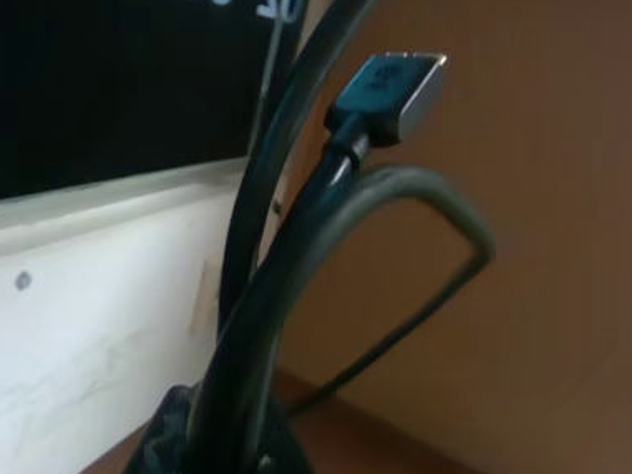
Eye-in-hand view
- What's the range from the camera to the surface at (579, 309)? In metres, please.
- I'd estimate 0.844 metres.
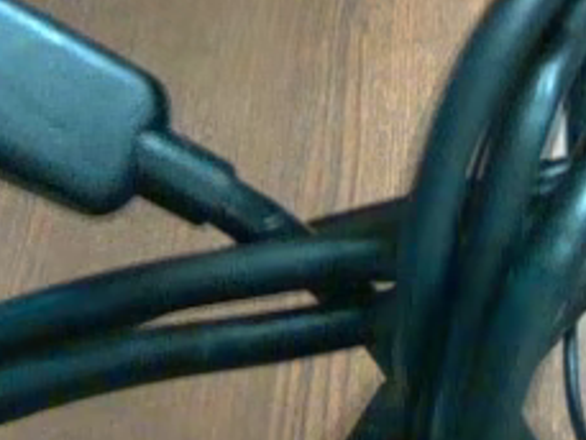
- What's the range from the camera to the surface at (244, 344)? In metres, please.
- I'd estimate 0.091 metres.
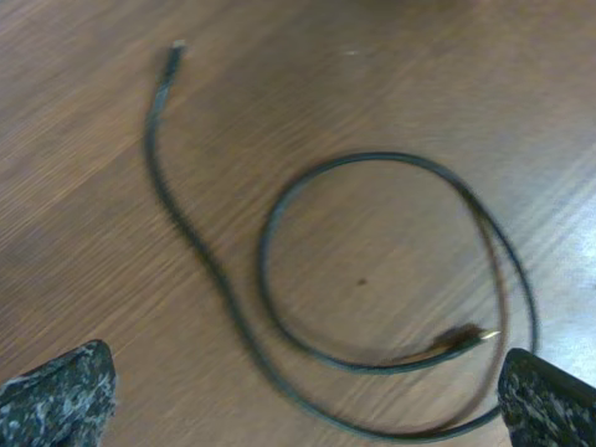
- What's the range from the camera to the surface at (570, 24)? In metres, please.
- I'd estimate 0.332 metres.
